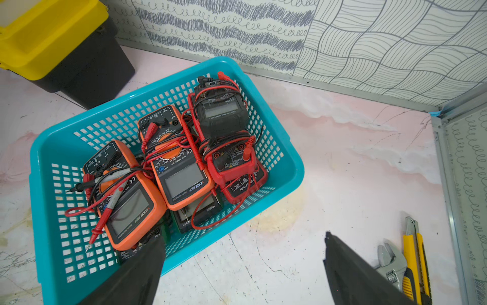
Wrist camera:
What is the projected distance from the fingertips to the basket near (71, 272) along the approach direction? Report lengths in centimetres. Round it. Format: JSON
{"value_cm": 7}

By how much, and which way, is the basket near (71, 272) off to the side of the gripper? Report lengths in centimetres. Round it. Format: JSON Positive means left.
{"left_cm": 22}

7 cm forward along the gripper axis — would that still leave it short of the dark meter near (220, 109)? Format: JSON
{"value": true}

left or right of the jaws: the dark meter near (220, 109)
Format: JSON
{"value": "left"}

